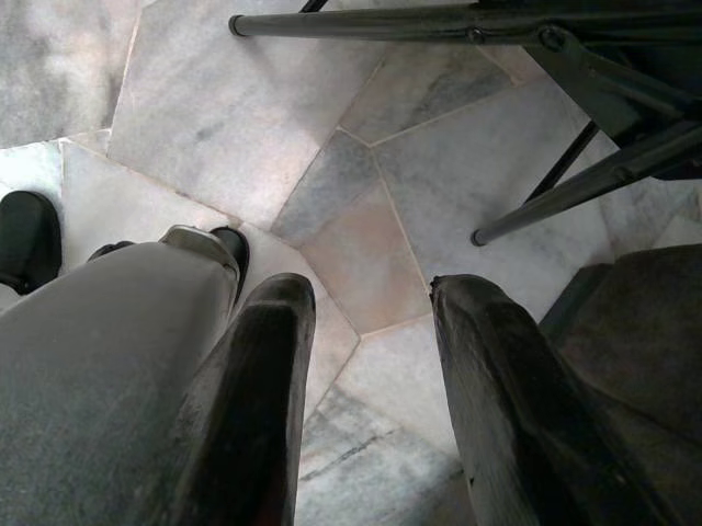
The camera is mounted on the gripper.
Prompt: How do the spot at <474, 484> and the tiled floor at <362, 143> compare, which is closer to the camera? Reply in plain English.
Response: The spot at <474, 484>, by the look of it.

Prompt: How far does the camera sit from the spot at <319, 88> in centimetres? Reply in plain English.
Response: Roughly 61.8 centimetres from the viewpoint.

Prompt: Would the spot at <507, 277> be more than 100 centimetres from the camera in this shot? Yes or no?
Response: no

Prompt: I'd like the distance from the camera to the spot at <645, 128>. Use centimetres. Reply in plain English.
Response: It's about 25.4 centimetres away.

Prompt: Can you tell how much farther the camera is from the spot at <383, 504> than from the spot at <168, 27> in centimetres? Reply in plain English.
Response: 11.0 centimetres more distance.

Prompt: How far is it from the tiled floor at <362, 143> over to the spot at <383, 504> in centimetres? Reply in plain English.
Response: I get 55.6 centimetres.

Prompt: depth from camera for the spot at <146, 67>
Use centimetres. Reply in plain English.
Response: I'd estimate 58.5 centimetres.

